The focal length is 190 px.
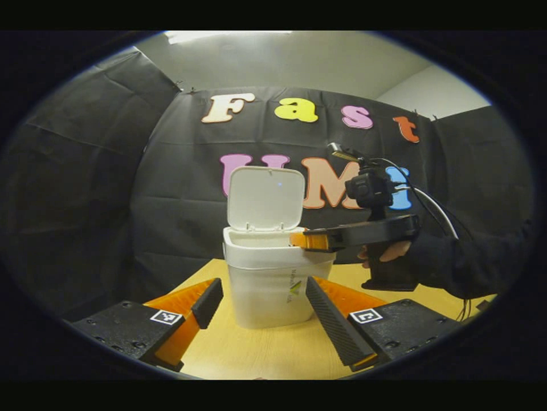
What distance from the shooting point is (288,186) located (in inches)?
17.62

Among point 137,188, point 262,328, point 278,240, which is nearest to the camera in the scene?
point 262,328

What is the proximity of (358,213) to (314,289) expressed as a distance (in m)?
0.76

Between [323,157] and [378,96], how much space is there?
1.70 metres

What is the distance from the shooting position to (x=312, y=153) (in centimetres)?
78.9

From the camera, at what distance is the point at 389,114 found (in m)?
0.81

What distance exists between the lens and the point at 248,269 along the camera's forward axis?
26.5cm

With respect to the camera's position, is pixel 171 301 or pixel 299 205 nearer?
pixel 171 301

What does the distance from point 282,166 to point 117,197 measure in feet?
2.65

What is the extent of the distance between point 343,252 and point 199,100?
1212 millimetres

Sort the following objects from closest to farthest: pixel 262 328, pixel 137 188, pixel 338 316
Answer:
pixel 338 316
pixel 262 328
pixel 137 188

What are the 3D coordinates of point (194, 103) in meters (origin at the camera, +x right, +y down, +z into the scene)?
(-0.446, -0.669, 0.800)

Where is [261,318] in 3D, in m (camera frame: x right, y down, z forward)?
(-0.021, 0.268, 0.304)

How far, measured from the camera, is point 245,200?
0.42 m

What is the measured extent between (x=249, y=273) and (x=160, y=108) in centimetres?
110.4

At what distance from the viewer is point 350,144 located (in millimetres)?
798

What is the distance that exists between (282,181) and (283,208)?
0.252ft

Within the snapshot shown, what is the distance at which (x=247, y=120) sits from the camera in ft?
2.66

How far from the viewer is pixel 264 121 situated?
0.81 m

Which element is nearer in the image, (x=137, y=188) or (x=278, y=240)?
(x=278, y=240)

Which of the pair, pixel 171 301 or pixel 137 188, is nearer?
pixel 171 301

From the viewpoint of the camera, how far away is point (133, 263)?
703 mm

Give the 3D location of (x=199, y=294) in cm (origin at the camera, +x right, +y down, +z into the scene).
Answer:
(-5.3, 7.4, 10.8)
